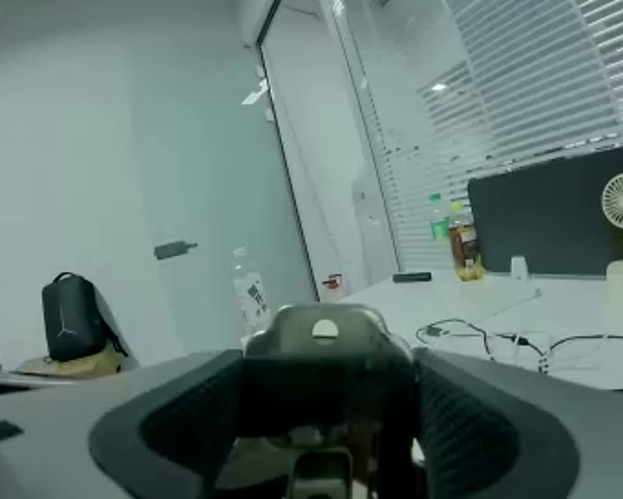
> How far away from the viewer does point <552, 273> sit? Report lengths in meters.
0.478 m
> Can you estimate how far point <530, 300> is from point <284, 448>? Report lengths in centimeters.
55.2 cm
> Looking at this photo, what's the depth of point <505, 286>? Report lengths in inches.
21.5 in
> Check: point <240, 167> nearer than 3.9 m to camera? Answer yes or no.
Yes
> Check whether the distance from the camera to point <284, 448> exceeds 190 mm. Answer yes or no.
No
